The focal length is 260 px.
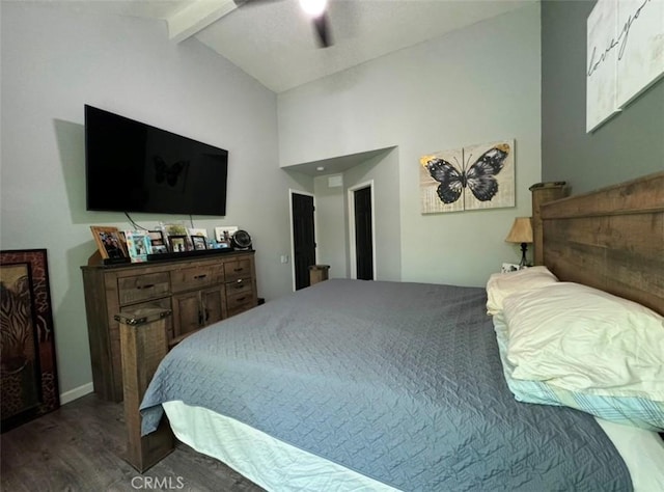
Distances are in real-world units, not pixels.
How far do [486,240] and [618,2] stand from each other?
6.58ft

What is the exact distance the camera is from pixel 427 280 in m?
3.18

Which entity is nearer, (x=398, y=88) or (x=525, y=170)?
(x=525, y=170)

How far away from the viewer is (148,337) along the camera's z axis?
4.16ft

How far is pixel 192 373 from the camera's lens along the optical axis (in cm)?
113

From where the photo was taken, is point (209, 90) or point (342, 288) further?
point (209, 90)

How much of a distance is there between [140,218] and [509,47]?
4.02 metres

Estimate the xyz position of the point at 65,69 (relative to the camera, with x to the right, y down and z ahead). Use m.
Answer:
(-2.02, -1.34, 1.96)

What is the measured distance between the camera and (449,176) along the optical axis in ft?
9.63

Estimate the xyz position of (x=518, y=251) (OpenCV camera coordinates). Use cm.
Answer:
(199, 6, 276)

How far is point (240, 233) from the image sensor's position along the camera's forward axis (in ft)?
10.5

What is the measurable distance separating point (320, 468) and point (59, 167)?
2632 mm

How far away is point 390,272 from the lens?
3543mm

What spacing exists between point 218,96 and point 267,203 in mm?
1471

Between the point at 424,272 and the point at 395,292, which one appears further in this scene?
the point at 424,272

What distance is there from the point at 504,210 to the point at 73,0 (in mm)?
4183

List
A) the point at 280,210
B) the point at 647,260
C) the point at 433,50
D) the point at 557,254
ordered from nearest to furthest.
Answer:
the point at 647,260
the point at 557,254
the point at 433,50
the point at 280,210

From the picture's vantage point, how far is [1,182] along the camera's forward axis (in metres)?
1.68

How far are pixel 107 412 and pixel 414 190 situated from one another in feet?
11.4

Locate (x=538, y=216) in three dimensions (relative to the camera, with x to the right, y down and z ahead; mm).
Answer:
(1656, -237, 2066)

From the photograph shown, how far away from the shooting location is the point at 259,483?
103cm

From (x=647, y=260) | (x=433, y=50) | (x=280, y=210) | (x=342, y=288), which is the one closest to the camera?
(x=647, y=260)

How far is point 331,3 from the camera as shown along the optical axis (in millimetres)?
2391
